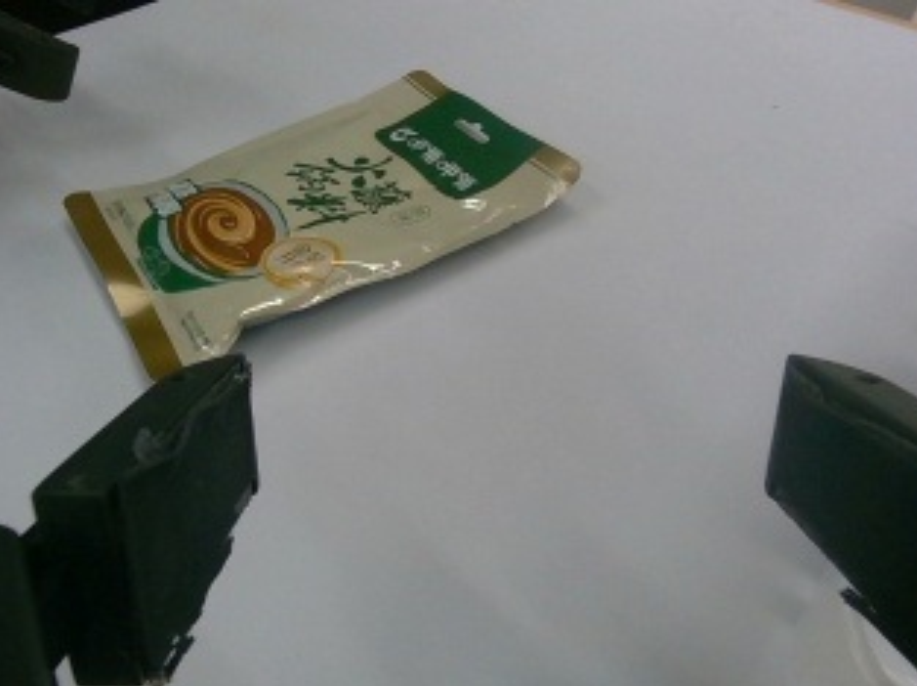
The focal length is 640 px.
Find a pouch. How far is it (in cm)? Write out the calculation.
Pixel: (306, 221)
Edge pixels: (107, 289), (531, 136)
Span in pixels = sqrt((531 - 107)^2 + (289 - 136)^2) = 451 px
Actual span ≈ 18.4 cm
Depth = focal length * actual span / span in pixels = 640 * 18.4 / 451 = 26.1 cm
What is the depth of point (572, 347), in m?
0.23
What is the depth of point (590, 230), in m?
0.27
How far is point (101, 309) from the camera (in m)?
0.24
